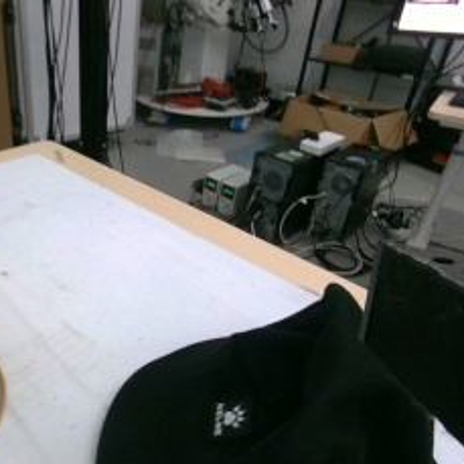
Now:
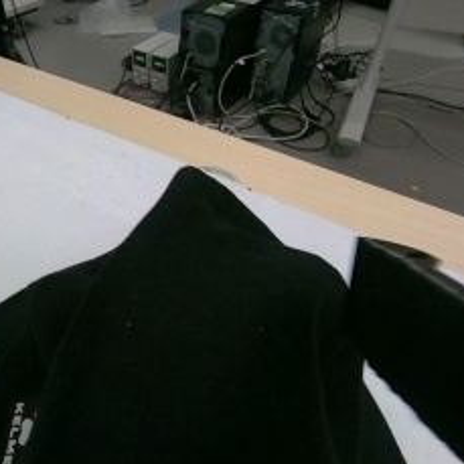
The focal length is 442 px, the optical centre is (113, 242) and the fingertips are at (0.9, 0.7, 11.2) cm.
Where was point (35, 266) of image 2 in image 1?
[185, 334]
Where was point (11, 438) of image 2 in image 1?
[217, 422]
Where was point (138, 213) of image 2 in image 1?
[255, 311]
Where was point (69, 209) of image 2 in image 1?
[205, 300]
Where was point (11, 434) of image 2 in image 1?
[216, 420]
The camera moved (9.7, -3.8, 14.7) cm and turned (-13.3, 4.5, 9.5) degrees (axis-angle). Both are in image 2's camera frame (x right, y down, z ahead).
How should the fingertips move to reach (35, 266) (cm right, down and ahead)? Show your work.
Same point in image 1: (185, 334)
Lens distortion: small
With the camera's turn undone = (185, 334) rotated by (13.3, -4.5, -9.5) degrees = (154, 220)
Disparity in x = 154 − 35 = 119 px
Pixels from centre = 154 − 113 = 41 px
Depth = (focal length × move right − pixels from centre × move ahead) / disparity = (442 × 9.7 − 41 × 14.7) / 119 = (4287.4 − 602.7) / 119 = 3684.7 / 119 = 31.0 cm
Right of the camera = (x − centre x) × depth / focal length = (35 − 113) × 31.0 / 442 = -5.5 cm
Down from the camera = (y − centre y) × depth / focal length = (266 − 242) × 31.0 / 442 = 1.7 cm
Offset = (right, down, depth) − fingertips = (-5.5, 1.7, 31.0) − (0.9, 0.7, 11.2) = (-6.4, 1.0, 19.8) cm
Is that point where the fingertips would close? no
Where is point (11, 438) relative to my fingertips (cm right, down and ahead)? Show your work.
Same point in image 1: (217, 422)
Lens distortion: small
With the camera's turn undone = (217, 422) rotated by (13.3, -4.5, -9.5) degrees = (194, 294)
Disparity in x = 194 − 11 = 183 px
Pixels from centre = 194 − 113 = 81 px
Depth = (focal length × move right − pixels from centre × move ahead) / disparity = (442 × 9.7 − 81 × 14.7) / 183 = (4287.4 − 1190.7) / 183 = 3096.7 / 183 = 16.9 cm
Right of the camera = (x − centre x) × depth / focal length = (11 − 113) × 16.9 / 442 = -3.9 cm
Down from the camera = (y − centre y) × depth / focal length = (438 − 242) × 16.9 / 442 = 7.5 cm
Offset = (right, down, depth) − fingertips = (-3.9, 7.5, 16.9) − (0.9, 0.7, 11.2) = (-4.8, 6.8, 5.7) cm
Is that point where the fingertips would close? no
